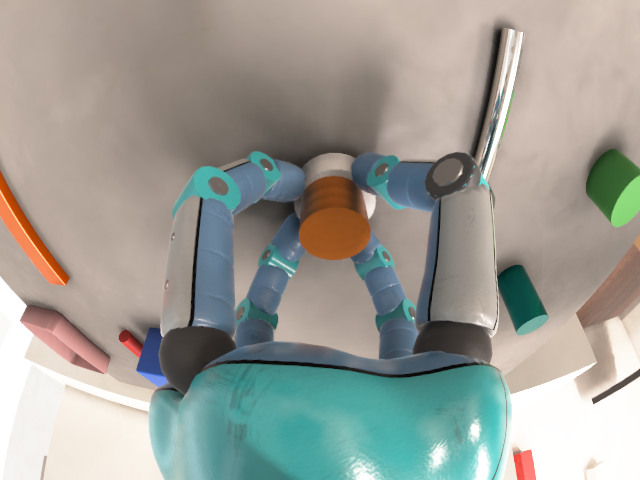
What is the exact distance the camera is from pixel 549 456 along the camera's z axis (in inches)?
54.79

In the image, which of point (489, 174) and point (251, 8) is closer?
point (251, 8)

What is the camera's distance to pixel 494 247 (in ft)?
0.174

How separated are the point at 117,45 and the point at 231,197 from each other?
91 millimetres

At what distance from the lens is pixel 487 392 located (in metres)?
0.032

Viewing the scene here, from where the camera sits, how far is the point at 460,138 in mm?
110

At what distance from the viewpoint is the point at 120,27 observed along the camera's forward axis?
0.070 meters

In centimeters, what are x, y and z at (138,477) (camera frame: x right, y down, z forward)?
(-44.3, 58.0, 41.7)

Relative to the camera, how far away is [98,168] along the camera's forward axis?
4.54 inches

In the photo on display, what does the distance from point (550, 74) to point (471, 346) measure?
127 mm

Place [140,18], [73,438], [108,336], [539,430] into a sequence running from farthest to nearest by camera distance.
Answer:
[539,430] > [73,438] > [108,336] > [140,18]

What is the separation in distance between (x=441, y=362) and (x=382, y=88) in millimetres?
97

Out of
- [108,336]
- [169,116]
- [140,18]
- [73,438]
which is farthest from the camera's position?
[73,438]

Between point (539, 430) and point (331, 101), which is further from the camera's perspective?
point (539, 430)

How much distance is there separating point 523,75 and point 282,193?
0.116 metres

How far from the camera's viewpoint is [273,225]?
14.5 cm

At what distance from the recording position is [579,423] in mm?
1511

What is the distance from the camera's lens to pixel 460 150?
4.48 inches

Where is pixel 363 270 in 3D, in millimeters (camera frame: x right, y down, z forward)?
(20, 14, 126)

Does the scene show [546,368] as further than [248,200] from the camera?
Yes

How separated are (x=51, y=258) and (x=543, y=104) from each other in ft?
1.127

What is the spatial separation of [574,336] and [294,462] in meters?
0.858

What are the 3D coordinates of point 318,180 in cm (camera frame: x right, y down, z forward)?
(-0.1, -2.3, 10.7)
